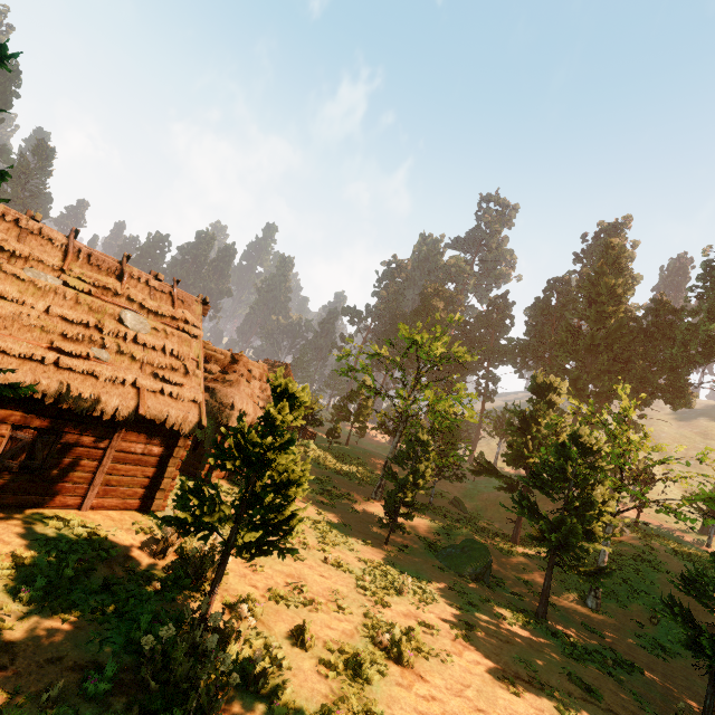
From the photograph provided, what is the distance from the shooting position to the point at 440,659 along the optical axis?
408 inches

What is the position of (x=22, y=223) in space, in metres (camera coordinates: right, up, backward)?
(-10.73, 4.28, -11.46)

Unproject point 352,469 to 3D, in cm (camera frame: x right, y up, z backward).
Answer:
(-48, -1067, -3397)

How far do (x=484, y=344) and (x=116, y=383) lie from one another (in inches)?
2143

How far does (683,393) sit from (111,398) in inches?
1992

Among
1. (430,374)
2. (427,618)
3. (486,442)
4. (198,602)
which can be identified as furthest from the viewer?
(486,442)

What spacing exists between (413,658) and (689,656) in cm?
1697

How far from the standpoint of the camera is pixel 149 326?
13.0 m

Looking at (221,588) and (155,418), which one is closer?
(221,588)

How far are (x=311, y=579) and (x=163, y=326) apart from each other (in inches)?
419

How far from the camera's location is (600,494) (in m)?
15.4

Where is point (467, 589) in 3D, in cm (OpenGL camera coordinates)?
(505, -1064, -1641)

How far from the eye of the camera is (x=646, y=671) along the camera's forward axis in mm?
14148

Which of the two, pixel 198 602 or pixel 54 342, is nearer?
pixel 198 602

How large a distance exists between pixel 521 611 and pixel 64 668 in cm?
1674

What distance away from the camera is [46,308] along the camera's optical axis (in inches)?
422

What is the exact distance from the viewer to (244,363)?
2014 cm

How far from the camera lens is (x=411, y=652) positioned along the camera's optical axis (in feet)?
31.8

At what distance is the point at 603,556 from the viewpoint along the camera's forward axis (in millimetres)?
19469

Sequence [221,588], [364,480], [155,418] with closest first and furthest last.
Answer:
1. [221,588]
2. [155,418]
3. [364,480]

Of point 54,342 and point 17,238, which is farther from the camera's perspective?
point 17,238

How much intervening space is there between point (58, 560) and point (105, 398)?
164 inches

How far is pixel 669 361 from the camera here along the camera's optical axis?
36.0 m
